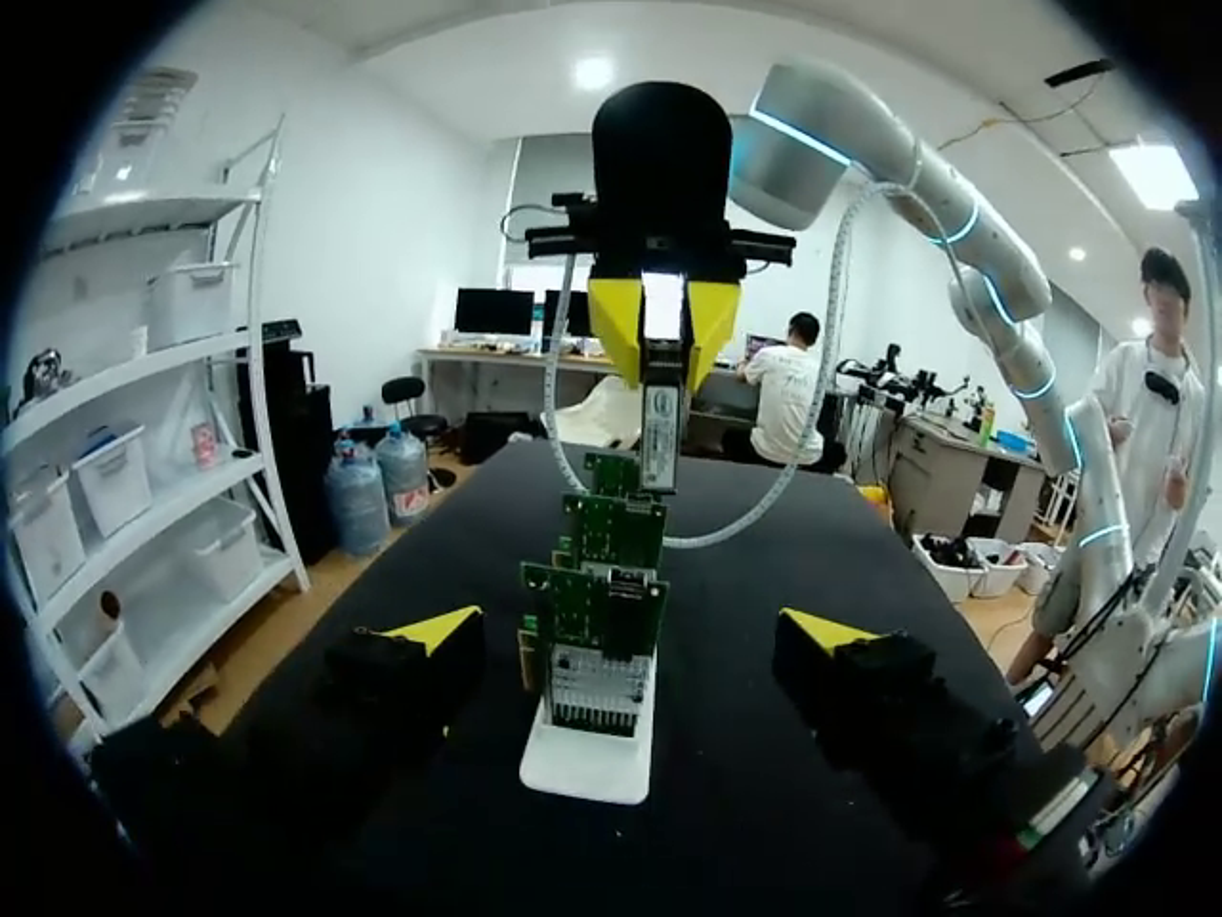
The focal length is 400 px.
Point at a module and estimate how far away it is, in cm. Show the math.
Position in the image: (592, 629)
Opposite edges: (533, 594), (667, 594)
Size in the image = 667 - 533 = 134 px
Actual size ≈ 6.0 cm
Depth = focal length * actual size / size in the image = 400 * 6.0 / 134 = 17.9 cm
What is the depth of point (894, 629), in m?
0.332
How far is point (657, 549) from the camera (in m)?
0.245
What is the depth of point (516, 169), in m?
2.553
